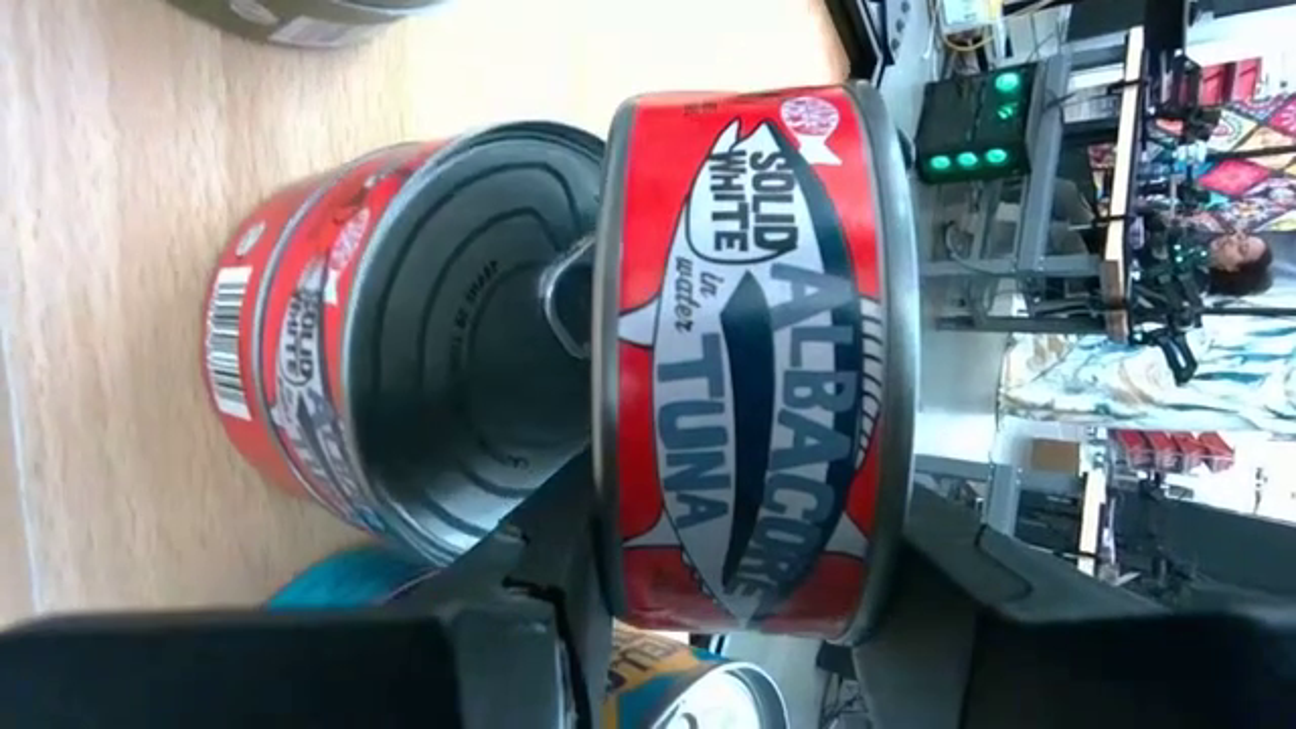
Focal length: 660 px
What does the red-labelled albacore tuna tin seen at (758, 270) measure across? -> 3.5 cm
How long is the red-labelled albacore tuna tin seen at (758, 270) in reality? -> 6.7 cm
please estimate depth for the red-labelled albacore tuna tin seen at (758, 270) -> 7.2 cm
